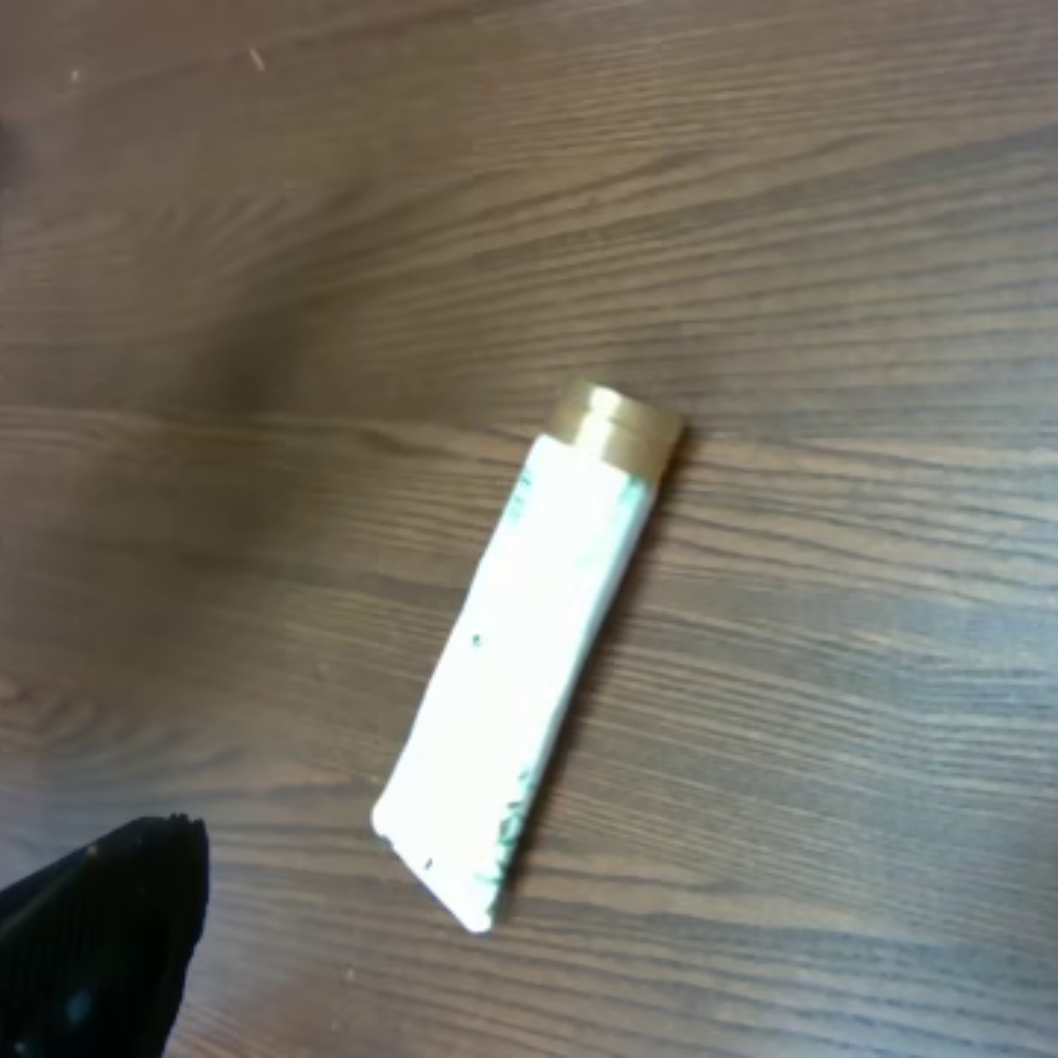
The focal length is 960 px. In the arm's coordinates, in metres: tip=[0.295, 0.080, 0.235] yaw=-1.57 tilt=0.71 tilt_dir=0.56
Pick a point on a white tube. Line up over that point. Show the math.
White tube: at (462, 789)
Where the gripper would land: (965, 738)
Offset right in the picture ≈ -0.188 m
Offset up in the picture ≈ -0.025 m
Picture right, in the arm's axes = (cos(yaw), sin(yaw)) = (cos(-1.57), sin(-1.57)) = (0.001, -1.000)
Picture up, in the arm's axes = (-sin(yaw), cos(yaw)) = (1.000, 0.001)
Move = offset right * picture right + offset up * picture up = -0.188 * (0.001, -1.000) + (-0.025) * (1.000, 0.001) = (-0.025, 0.188) m
Goal = tip + move = (0.295, 0.080) + (-0.025, 0.188) = (0.270, 0.268) m
Length of the move = sqrt((-0.025)^2 + 0.188^2) = 0.190 m
Lined up before the move (within 0.02 m)? 0.190 >= 0.02, so no
